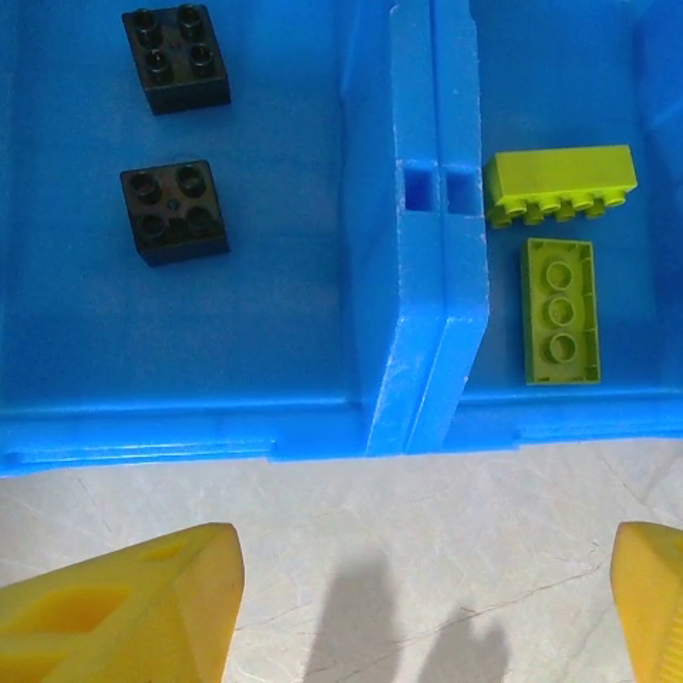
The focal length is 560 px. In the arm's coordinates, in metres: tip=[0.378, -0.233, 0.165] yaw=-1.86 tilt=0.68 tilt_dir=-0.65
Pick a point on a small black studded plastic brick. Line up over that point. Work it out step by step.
Small black studded plastic brick: pixel (171, 41)
Where the gripper would land: (328, 490)
Error right in the picture: about -0.067 m
Error up in the picture: about 0.173 m
Picture right, in the arm's axes = (cos(yaw), sin(yaw)) = (cos(-1.86), sin(-1.86)) = (-0.285, -0.958)
Picture up, in the arm's axes = (-sin(yaw), cos(yaw)) = (0.958, -0.285)
Move = error right * picture right + error up * picture up = -0.067 * (-0.285, -0.958) + 0.173 * (0.958, -0.285) = (0.185, 0.015) m
New position = tip + move = (0.378, -0.233) + (0.185, 0.015) = (0.563, -0.218) m
Length of the move = sqrt(0.185^2 + 0.015^2) = 0.186 m
Lined up before moving (within 0.02 m)? 0.186 >= 0.02, so no
